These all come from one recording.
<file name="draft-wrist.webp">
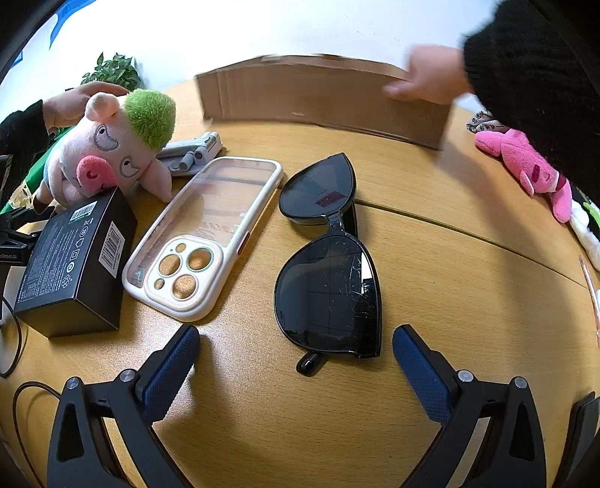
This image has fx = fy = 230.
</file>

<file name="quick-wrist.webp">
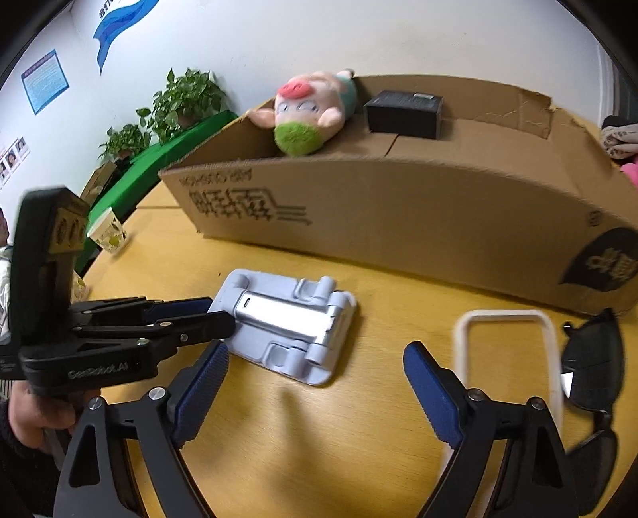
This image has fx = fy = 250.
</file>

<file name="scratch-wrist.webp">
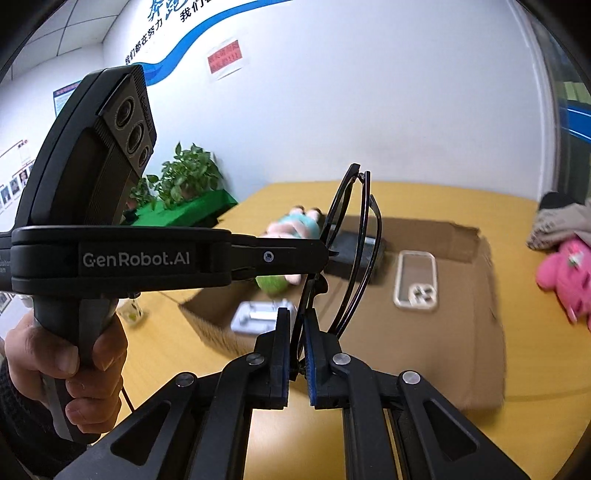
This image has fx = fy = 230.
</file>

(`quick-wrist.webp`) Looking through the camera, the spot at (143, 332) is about 10 centimetres away.
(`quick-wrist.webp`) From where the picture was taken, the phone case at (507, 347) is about 11 centimetres away.
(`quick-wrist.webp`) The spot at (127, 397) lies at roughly 16 centimetres from the camera.
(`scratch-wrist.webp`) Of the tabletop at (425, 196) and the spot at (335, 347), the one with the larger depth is the tabletop at (425, 196).
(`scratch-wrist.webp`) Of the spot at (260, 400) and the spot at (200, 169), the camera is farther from the spot at (200, 169).
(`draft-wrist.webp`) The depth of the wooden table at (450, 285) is 13 centimetres.
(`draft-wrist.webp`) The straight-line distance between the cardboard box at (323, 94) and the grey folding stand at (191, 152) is 17 centimetres.
